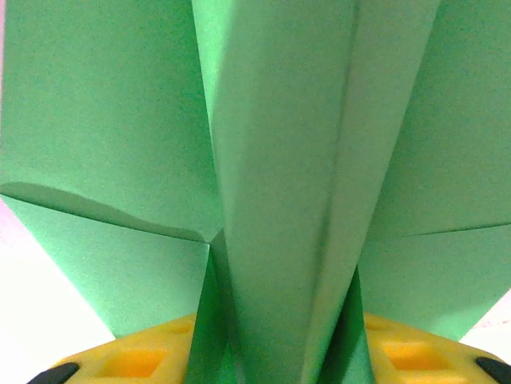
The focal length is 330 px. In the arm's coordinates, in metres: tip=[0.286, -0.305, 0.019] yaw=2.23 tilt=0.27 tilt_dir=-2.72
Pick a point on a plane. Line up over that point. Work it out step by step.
Plane: at (287, 211)
Going straight down, the gripper lands at: (276, 326)
Offset right in the image ≈ 0.001 m
Offset up in the image ≈ 0.037 m
Image right, in the arm's axes = (cos(yaw), sin(yaw)) = (cos(2.23), sin(2.23)) = (-0.612, 0.790)
Image up, in the arm's axes = (-sin(yaw), cos(yaw)) = (-0.790, -0.612)
Move = offset right × image right + offset up × image up = 0.001 × (-0.612, 0.790) + 0.037 × (-0.790, -0.612) = (-0.030, -0.022) m
Goal = tip + move = (0.286, -0.305) + (-0.030, -0.022) = (0.256, -0.327) m
Length of the move = √((-0.030)² + (-0.022)²) = 0.037 m
Lined up to begin with (within 0.02 m)? 0.037 ≥ 0.02, so no
